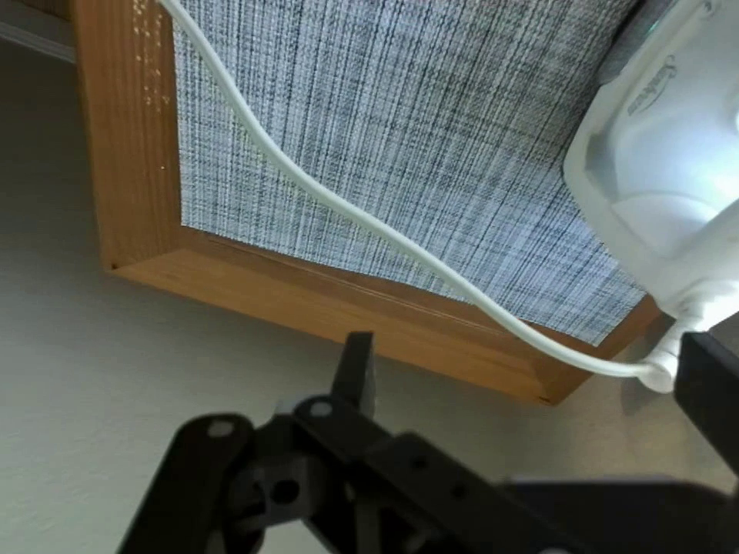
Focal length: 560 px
Question: Now determine: the point at (379, 108) or the point at (546, 298), which is farther from the camera?
Answer: the point at (546, 298)

Question: In this picture, how far from the camera is the point at (423, 306)?
Answer: 45.3 cm

Question: What is the distance between the camera and the point at (2, 299)?
Answer: 67.6 cm

Question: Report the depth value at the point at (356, 115).
Answer: 33.3 cm

Question: I'd like the distance from the camera to the point at (265, 382).
Answer: 66.9 cm

Question: Estimate, in the real 3D scene, the distance from the point at (423, 306) to the point at (379, 108).
Answer: 18.0 cm

Question: How distant is the point at (2, 299) from the point at (546, 298)?
Answer: 60.1 cm

Question: How far is the point at (356, 115) to the point at (265, 382)?
Answer: 41.6 cm

